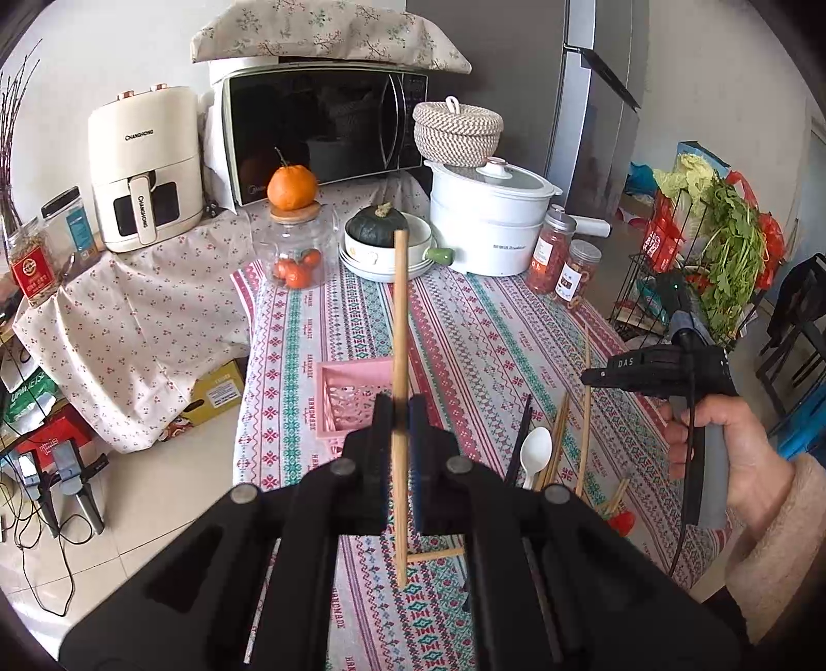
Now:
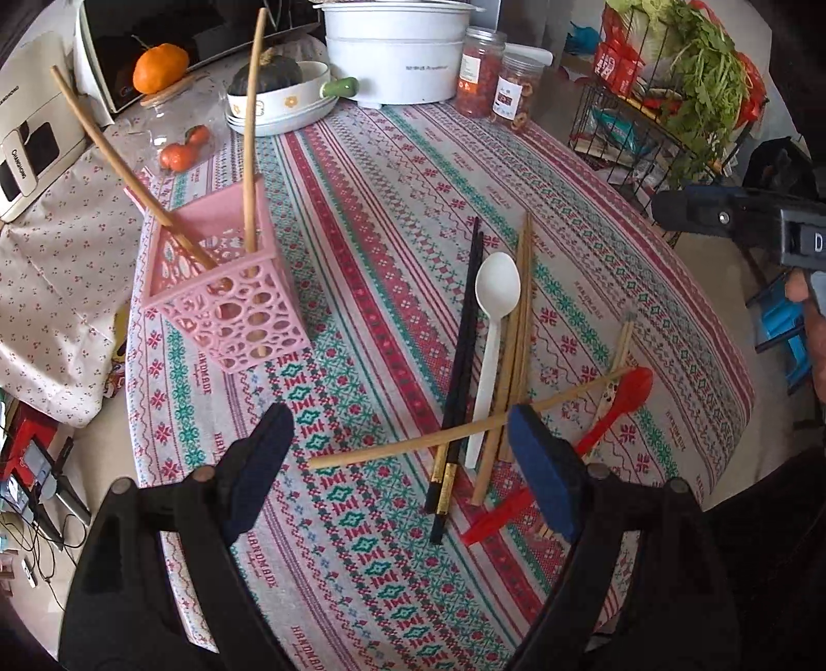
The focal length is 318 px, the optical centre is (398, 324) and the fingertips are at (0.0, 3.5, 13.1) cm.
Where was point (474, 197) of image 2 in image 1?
[530, 376]
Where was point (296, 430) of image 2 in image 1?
[385, 529]
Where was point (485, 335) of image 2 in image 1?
[521, 483]
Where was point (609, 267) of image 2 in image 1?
[621, 436]
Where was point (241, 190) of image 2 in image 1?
[388, 365]
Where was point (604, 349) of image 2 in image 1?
[603, 498]
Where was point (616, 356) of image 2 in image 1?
[611, 503]
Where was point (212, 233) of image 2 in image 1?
[350, 385]
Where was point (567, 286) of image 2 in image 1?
[584, 452]
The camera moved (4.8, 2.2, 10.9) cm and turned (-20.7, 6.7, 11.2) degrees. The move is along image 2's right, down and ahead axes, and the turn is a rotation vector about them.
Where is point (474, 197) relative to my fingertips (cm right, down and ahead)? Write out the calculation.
Same point in image 1: (530, 376)
Lens distortion: too large to triangulate
Depth ≈ 30.1 cm
Right of the camera ≈ 7.8 cm
Down from the camera ≈ -13.0 cm
Offset = (right, down, depth) - fingertips = (7.8, -13.0, 30.1) - (0.0, 3.5, 13.1) = (7.8, -16.5, 17.0) cm
If I closed now, would that point be between the fingertips? no
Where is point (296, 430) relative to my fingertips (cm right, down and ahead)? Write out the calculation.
Same point in image 1: (385, 529)
Lens distortion: too large to triangulate
Depth ≈ 18.9 cm
Right of the camera ≈ -6.6 cm
Down from the camera ≈ 6.8 cm
Offset = (right, down, depth) - fingertips = (-6.6, 6.8, 18.9) - (0.0, 3.5, 13.1) = (-6.6, 3.3, 5.8) cm
If I closed now, would that point be between the fingertips? no
